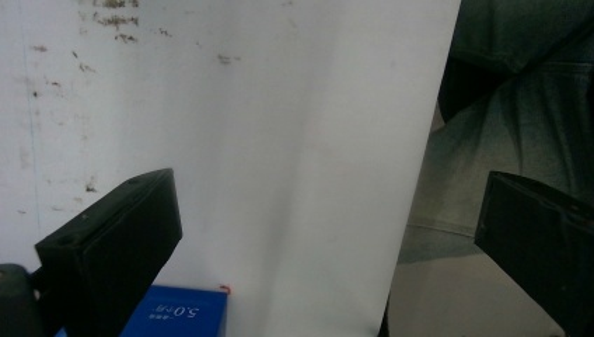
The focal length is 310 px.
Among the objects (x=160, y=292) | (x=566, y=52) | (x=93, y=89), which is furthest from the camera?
(x=566, y=52)

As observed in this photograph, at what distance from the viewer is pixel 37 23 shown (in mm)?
205

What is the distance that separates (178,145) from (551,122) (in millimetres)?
405

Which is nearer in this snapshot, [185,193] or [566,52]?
[185,193]

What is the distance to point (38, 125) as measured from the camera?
0.725 ft

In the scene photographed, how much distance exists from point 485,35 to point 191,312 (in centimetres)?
43.7

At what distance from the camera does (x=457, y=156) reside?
375 millimetres

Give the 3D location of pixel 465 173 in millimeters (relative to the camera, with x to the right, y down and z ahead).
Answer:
(201, 5, 362)

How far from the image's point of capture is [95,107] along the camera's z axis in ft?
0.721

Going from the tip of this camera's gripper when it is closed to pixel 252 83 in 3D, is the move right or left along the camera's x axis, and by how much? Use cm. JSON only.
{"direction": "left", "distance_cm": 4.2}

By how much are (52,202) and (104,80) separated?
10.6 cm

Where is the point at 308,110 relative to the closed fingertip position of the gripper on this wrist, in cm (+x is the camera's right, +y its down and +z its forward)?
(-0.1, -5.1, 11.4)

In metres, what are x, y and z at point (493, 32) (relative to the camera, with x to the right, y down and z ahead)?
(0.236, -0.163, 0.363)

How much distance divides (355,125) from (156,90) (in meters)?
0.149

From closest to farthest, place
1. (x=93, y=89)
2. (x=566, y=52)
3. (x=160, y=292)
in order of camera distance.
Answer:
(x=93, y=89) → (x=160, y=292) → (x=566, y=52)

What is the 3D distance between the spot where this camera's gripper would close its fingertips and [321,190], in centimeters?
13.0

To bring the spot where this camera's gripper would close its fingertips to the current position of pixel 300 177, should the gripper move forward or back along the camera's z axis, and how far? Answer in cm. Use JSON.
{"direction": "forward", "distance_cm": 12.6}

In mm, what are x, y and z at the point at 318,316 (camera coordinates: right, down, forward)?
(19, 131, 270)

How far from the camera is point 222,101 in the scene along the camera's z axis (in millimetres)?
223

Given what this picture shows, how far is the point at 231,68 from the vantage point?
218 mm

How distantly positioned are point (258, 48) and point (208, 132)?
0.071m

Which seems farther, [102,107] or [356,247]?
[356,247]

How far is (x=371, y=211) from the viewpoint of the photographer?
0.249 metres

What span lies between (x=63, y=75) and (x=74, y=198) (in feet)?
0.303

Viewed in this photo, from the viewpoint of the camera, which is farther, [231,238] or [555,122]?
[555,122]

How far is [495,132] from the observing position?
1.235 feet

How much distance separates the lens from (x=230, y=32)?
8.36 inches
